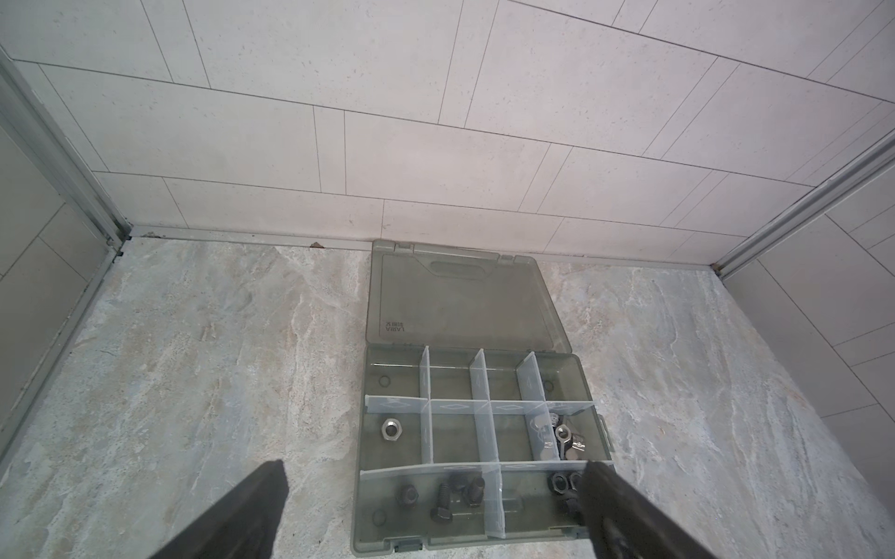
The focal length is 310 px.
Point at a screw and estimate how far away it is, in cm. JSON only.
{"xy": [443, 517], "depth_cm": 33.5}
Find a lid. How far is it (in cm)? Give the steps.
Position in the image: (449, 297)
Endpoints: (370, 291), (551, 300)
Size in pixels = sqrt((551 - 370)^2 + (300 - 291)^2) = 181 px
Actual size: about 31.2 cm
Depth = focal length * actual size / size in pixels = 310 * 31.2 / 181 = 53.4 cm
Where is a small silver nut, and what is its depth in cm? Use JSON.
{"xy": [393, 429], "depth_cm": 38.4}
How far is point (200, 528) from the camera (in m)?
0.07
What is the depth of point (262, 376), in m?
0.39
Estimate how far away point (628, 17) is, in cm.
34.8
